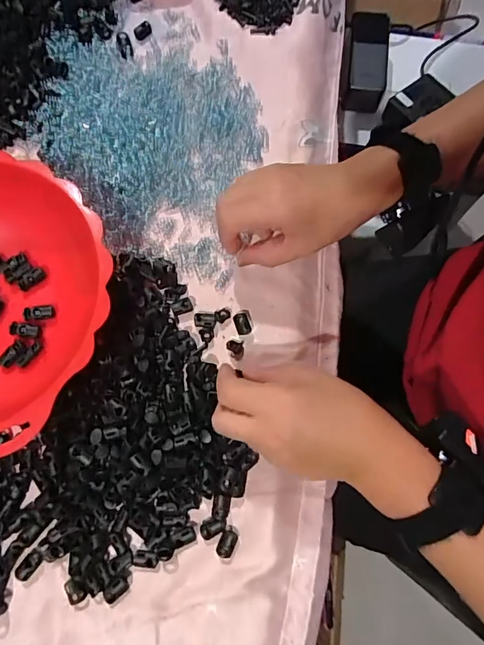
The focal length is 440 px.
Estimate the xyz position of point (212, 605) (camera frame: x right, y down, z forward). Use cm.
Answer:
(-2.4, 23.1, 35.6)

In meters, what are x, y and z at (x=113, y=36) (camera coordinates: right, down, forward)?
(-0.146, -0.325, 0.496)

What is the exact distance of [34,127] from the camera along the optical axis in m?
0.463

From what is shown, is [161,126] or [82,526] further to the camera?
[161,126]

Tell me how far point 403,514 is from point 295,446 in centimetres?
8.5

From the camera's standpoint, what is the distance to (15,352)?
402mm

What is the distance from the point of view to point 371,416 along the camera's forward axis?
0.313 meters

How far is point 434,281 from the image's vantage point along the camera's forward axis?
18.38 inches

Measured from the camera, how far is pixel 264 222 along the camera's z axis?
352mm

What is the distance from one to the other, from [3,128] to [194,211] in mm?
223

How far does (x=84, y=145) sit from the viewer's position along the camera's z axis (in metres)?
0.448

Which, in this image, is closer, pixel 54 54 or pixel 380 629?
pixel 54 54

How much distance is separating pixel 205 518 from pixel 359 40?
66.1cm

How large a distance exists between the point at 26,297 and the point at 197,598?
311 millimetres

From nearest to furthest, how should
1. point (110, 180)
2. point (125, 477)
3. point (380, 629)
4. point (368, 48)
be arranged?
1. point (125, 477)
2. point (110, 180)
3. point (368, 48)
4. point (380, 629)

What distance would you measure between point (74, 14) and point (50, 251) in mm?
278

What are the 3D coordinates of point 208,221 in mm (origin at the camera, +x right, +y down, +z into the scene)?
(-34, -102, 437)

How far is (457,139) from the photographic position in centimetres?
35.8

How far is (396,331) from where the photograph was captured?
48.4 cm

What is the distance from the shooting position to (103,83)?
0.473 meters

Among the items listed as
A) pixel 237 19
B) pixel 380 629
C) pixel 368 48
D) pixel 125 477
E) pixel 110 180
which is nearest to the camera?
pixel 125 477

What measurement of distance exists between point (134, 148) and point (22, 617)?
16.98 inches

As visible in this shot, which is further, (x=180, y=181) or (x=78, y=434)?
(x=180, y=181)
